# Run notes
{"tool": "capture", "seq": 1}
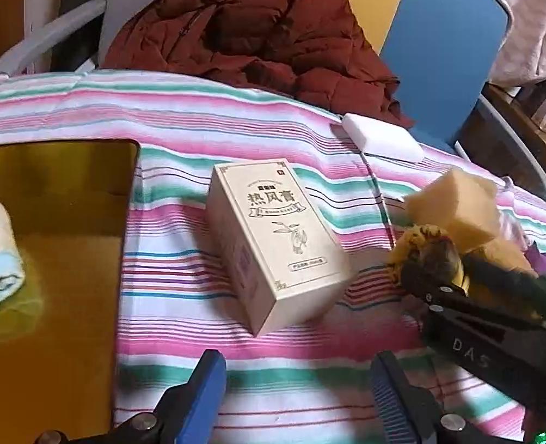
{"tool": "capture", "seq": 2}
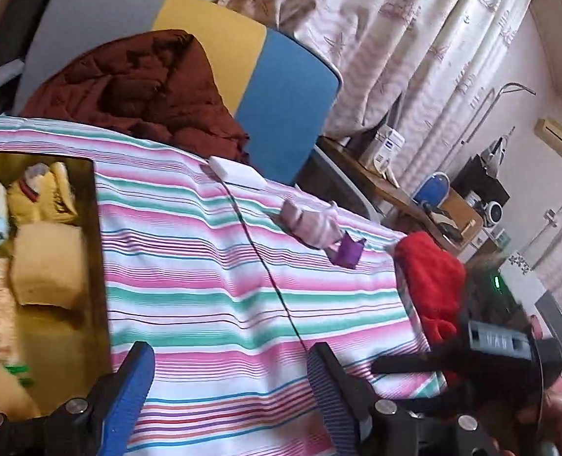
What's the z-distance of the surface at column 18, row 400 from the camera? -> ~7.8 centimetres
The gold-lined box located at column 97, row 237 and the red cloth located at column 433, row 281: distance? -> ~58.2 centimetres
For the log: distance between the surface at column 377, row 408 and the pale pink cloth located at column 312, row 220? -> ~39.1 centimetres
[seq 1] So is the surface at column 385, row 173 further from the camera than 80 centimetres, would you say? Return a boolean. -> False
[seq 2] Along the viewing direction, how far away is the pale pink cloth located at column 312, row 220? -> ~45.8 centimetres
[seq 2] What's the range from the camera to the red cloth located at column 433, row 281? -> ~55.3 centimetres
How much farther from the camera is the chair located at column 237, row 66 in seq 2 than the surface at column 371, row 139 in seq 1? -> 58.2 centimetres
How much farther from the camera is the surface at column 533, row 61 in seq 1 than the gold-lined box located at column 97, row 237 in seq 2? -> 66.4 centimetres
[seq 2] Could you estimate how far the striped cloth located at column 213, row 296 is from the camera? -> ~27.7 centimetres
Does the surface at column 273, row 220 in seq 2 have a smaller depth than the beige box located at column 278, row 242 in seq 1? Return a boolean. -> False
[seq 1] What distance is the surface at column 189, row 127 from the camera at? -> ~31.4 centimetres
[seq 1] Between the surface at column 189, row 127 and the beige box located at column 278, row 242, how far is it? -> ~19.2 centimetres
